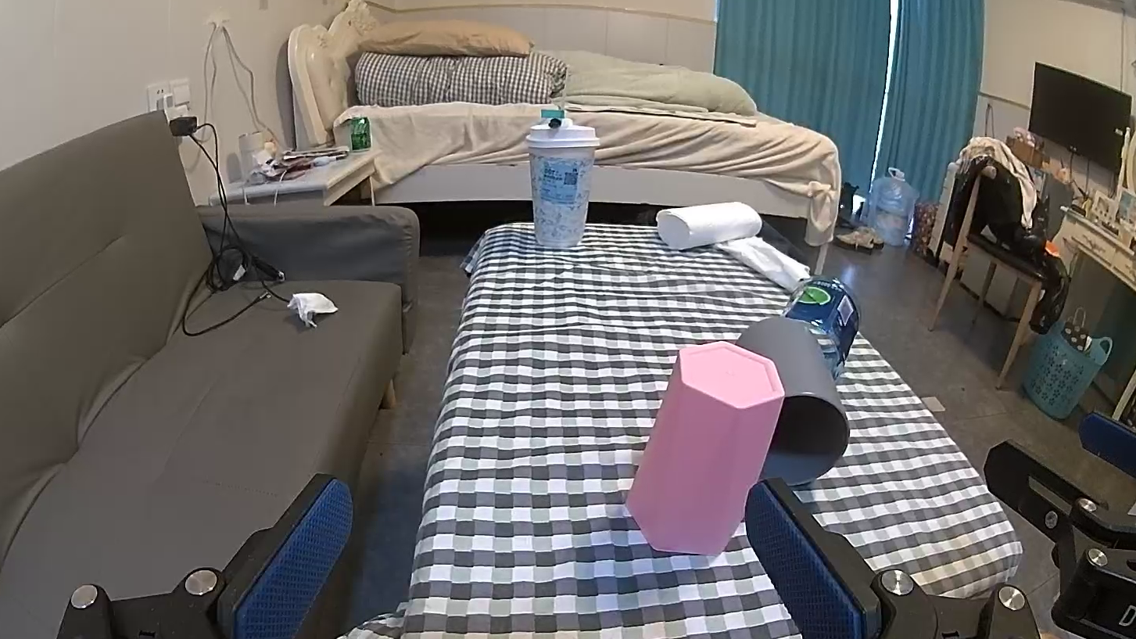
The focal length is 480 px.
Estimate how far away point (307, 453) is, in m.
0.55
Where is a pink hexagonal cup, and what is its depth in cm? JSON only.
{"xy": [703, 450], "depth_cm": 19.5}
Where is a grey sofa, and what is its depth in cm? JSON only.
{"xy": [136, 395], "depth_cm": 59.2}
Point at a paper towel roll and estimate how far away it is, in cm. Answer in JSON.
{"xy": [711, 224], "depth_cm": 57.7}
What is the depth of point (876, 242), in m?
2.29
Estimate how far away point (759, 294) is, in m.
0.48
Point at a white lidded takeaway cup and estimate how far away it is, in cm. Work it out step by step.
Pixel: (562, 188)
Opposite edges: (530, 180), (591, 175)
Size in pixels = √((591 − 530)² + (180 − 175)²) = 61 px
Physical size ≈ 7.1 cm
Depth = focal length × physical size ÷ size in pixels = 480 × 7.1 ÷ 61 = 55.9 cm
